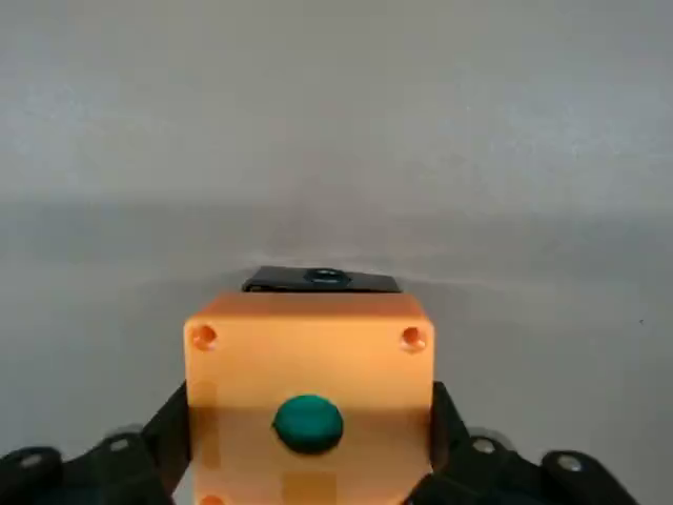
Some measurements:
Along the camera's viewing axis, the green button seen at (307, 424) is 126 mm out.
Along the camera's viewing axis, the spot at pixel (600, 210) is 196 mm out.
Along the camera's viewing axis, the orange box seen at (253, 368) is 124 mm out.
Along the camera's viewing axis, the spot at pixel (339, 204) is 194 mm out.
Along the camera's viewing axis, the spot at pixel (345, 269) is 200 mm out.
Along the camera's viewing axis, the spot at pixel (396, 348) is 123 mm out.
